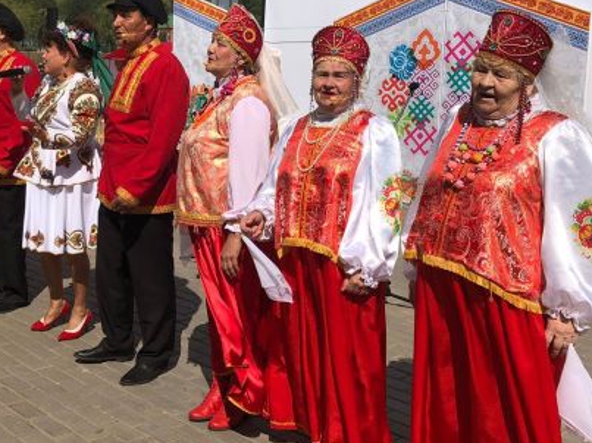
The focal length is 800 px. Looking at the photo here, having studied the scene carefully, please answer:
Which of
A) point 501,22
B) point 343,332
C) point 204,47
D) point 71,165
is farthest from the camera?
point 204,47

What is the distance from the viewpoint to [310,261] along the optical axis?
324 centimetres

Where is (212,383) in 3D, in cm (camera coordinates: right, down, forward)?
(-45, 86, 430)

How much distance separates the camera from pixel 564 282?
105 inches

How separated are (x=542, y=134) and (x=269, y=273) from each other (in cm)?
122

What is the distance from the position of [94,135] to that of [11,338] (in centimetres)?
142

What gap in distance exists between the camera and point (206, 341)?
5.23 m

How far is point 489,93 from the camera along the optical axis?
277cm

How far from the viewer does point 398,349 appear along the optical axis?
5200mm

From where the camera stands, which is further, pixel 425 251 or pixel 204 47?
pixel 204 47

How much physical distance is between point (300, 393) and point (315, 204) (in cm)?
83

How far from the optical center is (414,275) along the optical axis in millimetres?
3092

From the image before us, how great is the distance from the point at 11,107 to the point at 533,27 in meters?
3.60

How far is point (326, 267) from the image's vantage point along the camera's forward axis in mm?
3178

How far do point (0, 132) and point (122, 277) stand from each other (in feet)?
4.84

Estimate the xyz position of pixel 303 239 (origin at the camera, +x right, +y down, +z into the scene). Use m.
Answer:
(0.03, 0.07, 3.22)

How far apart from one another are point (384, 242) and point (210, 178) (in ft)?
3.35

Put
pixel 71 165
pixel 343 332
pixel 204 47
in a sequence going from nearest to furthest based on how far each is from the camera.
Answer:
pixel 343 332
pixel 71 165
pixel 204 47

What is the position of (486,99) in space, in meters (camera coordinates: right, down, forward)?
(0.65, -0.42, 2.78)

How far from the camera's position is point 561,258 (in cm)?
268

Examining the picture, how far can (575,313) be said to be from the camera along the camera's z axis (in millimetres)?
2707

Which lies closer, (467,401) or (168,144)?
(467,401)
